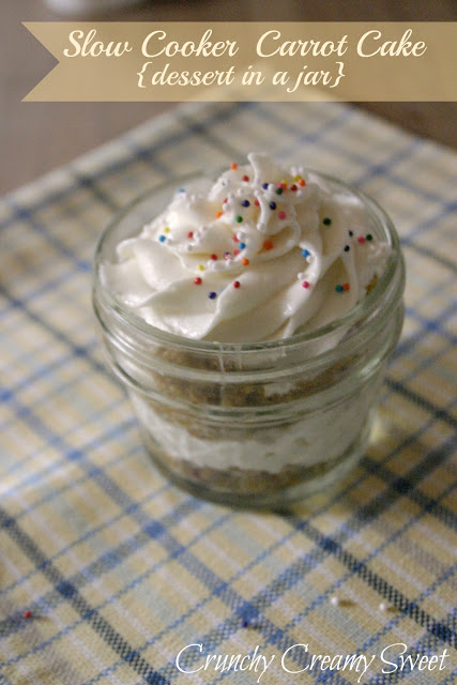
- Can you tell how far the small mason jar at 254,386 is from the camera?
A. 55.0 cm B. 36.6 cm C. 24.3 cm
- C. 24.3 cm
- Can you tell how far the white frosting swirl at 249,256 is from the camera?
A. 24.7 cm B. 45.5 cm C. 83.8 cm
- A. 24.7 cm
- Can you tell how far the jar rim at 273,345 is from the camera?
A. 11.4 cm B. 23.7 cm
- B. 23.7 cm
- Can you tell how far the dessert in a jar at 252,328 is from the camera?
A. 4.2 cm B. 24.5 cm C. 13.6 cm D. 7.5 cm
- B. 24.5 cm
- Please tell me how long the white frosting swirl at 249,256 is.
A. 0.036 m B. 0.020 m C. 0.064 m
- C. 0.064 m
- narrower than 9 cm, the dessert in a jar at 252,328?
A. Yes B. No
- A. Yes
